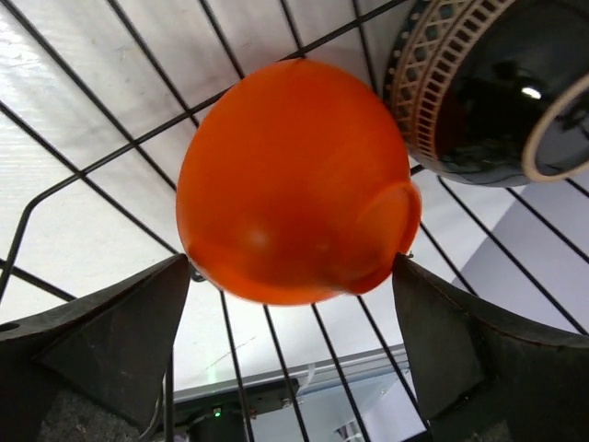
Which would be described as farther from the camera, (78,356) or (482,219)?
(482,219)

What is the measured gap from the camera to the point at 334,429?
0.650 m

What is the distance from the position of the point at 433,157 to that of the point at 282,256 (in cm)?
8.8

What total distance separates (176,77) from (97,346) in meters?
0.114

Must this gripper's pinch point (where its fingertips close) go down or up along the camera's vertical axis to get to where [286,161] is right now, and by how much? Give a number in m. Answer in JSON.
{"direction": "up", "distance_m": 0.037}

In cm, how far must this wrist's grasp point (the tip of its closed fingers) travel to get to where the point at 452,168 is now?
8.3

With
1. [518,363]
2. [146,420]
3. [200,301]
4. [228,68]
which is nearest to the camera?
[518,363]

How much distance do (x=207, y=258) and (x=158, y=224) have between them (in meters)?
0.100

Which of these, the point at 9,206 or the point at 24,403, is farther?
the point at 9,206

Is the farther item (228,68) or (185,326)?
(185,326)

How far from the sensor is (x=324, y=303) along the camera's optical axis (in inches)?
13.23

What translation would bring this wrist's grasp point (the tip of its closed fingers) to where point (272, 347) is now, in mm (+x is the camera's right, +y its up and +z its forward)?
(-24, -113, 220)

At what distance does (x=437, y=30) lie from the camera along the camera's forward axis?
133 millimetres

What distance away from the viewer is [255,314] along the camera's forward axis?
1.026 feet

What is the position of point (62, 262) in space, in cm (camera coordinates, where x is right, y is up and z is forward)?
(-14.0, -2.5, 20.8)

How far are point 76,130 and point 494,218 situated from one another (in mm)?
324

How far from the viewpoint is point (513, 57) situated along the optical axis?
0.397 ft

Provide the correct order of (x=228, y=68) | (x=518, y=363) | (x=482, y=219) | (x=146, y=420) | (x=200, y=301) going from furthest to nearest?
(x=482, y=219)
(x=200, y=301)
(x=228, y=68)
(x=146, y=420)
(x=518, y=363)

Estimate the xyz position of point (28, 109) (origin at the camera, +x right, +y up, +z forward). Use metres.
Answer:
(-0.112, 0.045, 0.146)

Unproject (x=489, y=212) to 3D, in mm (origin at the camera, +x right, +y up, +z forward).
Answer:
(164, 6, 315)

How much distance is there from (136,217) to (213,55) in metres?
0.100

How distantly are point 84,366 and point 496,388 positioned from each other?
0.087 metres

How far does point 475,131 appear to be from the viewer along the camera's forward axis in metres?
0.138

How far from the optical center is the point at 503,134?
0.133 meters

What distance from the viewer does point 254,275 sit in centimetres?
12.1

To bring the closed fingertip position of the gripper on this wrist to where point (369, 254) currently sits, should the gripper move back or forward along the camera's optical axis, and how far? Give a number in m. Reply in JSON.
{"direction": "back", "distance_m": 0.021}

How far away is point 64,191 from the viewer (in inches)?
6.98
